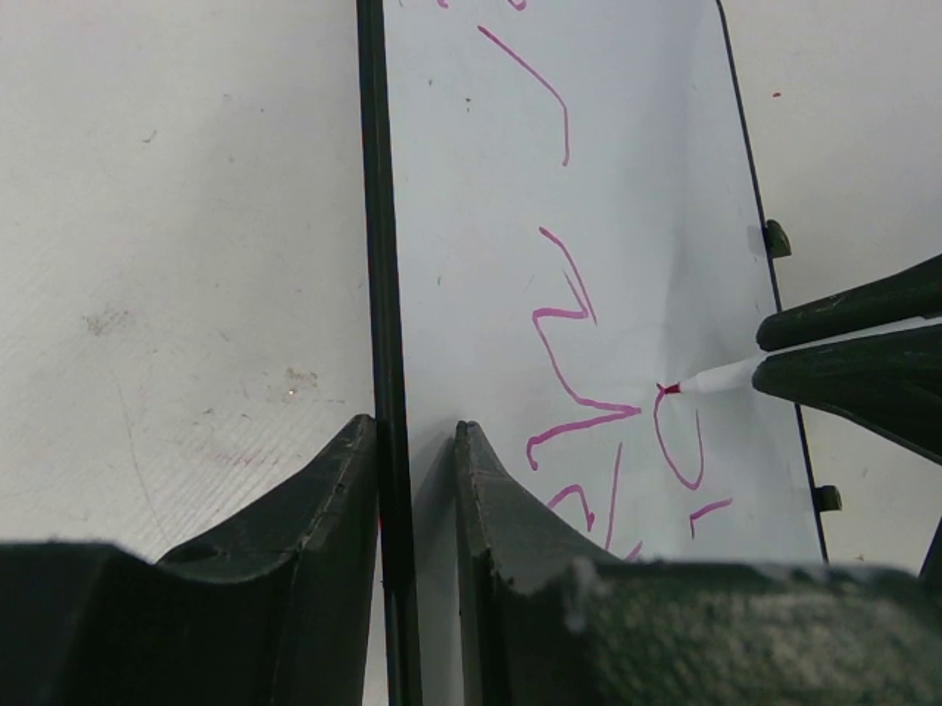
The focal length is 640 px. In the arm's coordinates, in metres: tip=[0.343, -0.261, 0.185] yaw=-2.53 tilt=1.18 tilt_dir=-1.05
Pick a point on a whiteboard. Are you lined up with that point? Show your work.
Whiteboard: pixel (586, 290)
Going straight down, the gripper lands at: (415, 433)
Offset right in the picture: about 0.059 m
Offset up in the picture: about 0.054 m
Picture right, in the arm's axes = (cos(yaw), sin(yaw)) = (cos(-2.53), sin(-2.53)) = (-0.819, -0.574)
Picture up, in the arm's axes = (-sin(yaw), cos(yaw)) = (0.574, -0.819)
Move = offset right * picture right + offset up * picture up = 0.059 * (-0.819, -0.574) + 0.054 * (0.574, -0.819) = (-0.017, -0.078) m
Goal = tip + move = (0.343, -0.261) + (-0.017, -0.078) = (0.326, -0.339) m
Distance to move = sqrt((-0.017)^2 + (-0.078)^2) = 0.080 m
Lined up (within 0.02 m)? 0.080 >= 0.02, so no
